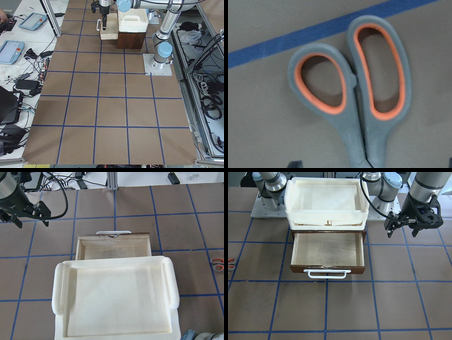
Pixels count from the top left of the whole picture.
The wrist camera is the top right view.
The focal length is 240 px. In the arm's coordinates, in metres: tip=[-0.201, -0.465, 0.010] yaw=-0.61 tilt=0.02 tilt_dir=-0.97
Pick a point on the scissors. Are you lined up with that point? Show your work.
Scissors: at (358, 119)
Going straight down, the gripper lands at: (373, 160)
Gap right in the image: about -0.009 m
Gap up in the image: about 0.029 m
Image right, in the arm's axes = (cos(yaw), sin(yaw)) = (cos(-0.61), sin(-0.61)) = (0.820, -0.573)
Image up, in the arm's axes = (-sin(yaw), cos(yaw)) = (0.573, 0.820)
Move = gap right * image right + gap up * image up = -0.009 * (0.820, -0.573) + 0.029 * (0.573, 0.820) = (0.009, 0.029) m
Target = tip + move = (-0.201, -0.465) + (0.009, 0.029) = (-0.192, -0.436) m
Length of the move = sqrt(0.009^2 + 0.029^2) = 0.030 m
Lined up (within 0.02 m)? 0.030 >= 0.02, so no
